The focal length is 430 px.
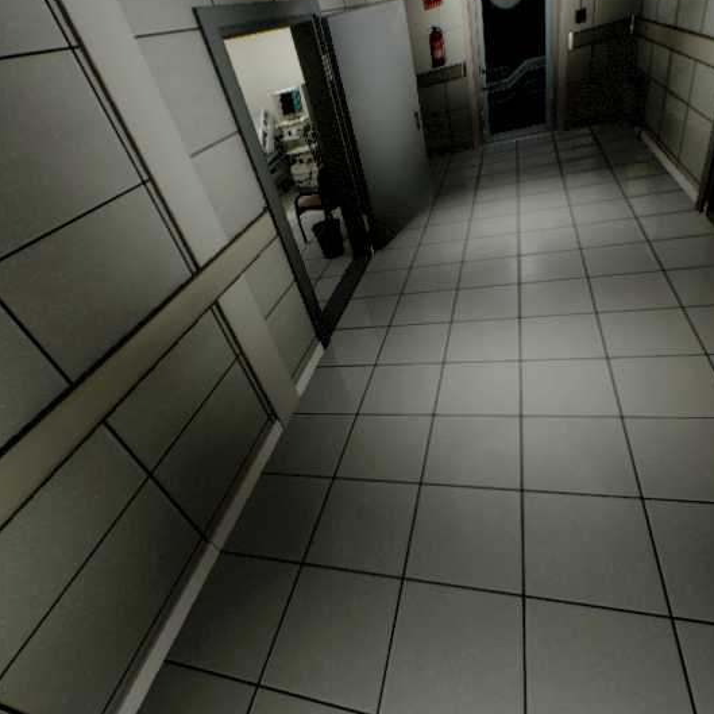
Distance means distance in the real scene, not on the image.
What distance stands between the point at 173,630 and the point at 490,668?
4.51ft

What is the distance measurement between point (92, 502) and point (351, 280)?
3151 millimetres

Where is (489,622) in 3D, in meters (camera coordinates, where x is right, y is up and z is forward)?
(0.52, -1.04, 1.65)

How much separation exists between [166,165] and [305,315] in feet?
4.77

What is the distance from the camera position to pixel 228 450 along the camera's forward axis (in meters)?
2.37

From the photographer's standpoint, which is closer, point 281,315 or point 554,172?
point 281,315

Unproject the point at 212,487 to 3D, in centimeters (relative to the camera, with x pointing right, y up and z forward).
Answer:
(-75, -68, 224)

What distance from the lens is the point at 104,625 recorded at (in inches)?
64.8

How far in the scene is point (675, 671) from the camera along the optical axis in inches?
54.9

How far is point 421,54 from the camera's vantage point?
21.4 feet

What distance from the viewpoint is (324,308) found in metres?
4.01

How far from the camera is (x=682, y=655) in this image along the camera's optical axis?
1.42m

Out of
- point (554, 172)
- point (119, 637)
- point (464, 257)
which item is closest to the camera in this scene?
point (119, 637)

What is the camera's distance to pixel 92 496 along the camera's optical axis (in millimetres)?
1628

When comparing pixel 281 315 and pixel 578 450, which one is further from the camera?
pixel 281 315

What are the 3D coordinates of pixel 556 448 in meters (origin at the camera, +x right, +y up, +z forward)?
(1.03, -0.48, 2.20)

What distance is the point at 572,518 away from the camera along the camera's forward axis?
1890mm

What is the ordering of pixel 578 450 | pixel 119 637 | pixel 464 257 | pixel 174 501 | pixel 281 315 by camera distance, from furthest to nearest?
pixel 464 257 → pixel 281 315 → pixel 578 450 → pixel 174 501 → pixel 119 637

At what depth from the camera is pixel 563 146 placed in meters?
6.03

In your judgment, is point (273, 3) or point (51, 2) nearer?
point (51, 2)

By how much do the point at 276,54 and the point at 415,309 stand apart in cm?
584

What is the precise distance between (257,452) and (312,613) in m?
1.01

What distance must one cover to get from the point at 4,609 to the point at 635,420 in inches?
107
